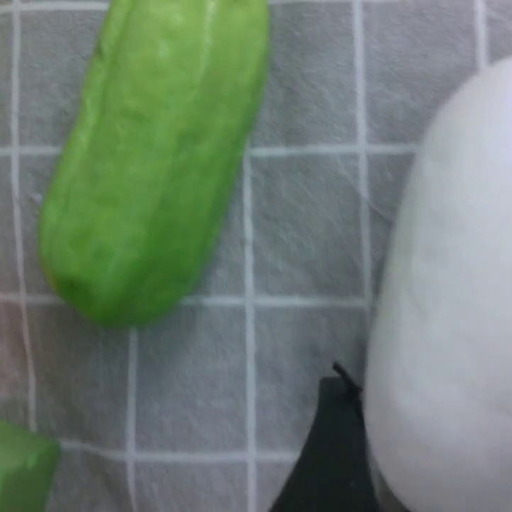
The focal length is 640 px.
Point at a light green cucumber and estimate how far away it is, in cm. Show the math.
Pixel: (134, 205)
Edge pixels: (74, 125), (236, 179)
Size in pixels = √((236 - 74)² + (179 - 125)²) = 171 px
Physical size ≈ 4.9 cm
Depth = focal length · physical size / size in pixels = 640 · 4.9 / 171 = 18.3 cm
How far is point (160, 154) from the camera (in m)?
0.178
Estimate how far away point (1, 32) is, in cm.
23.3
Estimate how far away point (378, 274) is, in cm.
21.3
